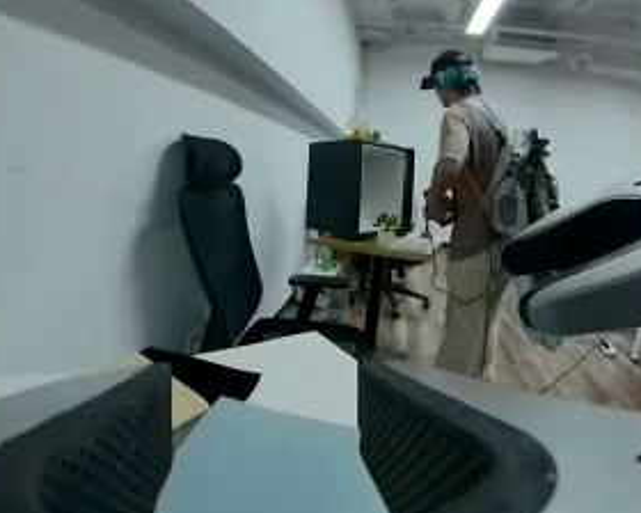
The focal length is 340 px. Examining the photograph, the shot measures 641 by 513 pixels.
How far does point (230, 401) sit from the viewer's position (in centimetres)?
36.8

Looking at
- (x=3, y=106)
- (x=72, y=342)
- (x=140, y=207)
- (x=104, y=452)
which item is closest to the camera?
(x=104, y=452)

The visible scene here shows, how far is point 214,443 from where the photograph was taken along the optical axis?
0.303m

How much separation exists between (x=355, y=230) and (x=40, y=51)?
4.746 ft

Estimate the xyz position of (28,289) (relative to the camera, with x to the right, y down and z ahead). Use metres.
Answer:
(-0.580, 0.092, 0.555)

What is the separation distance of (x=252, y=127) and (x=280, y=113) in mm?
455

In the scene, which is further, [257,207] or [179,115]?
[257,207]

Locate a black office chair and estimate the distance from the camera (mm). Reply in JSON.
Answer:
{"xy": [209, 232], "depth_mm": 1015}

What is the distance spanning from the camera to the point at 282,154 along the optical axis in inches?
82.73

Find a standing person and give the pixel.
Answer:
(463, 209)

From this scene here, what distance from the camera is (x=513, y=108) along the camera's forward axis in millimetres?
4351

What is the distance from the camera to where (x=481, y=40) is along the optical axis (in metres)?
4.174

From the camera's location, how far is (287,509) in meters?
0.248

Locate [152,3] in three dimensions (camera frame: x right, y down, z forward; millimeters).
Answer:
(-413, -636, 654)

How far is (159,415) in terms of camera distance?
86 mm

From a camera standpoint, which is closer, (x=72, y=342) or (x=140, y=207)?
(x=72, y=342)

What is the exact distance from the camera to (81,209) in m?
0.662

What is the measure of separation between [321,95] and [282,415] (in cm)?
232.7

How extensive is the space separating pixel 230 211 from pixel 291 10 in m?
1.108
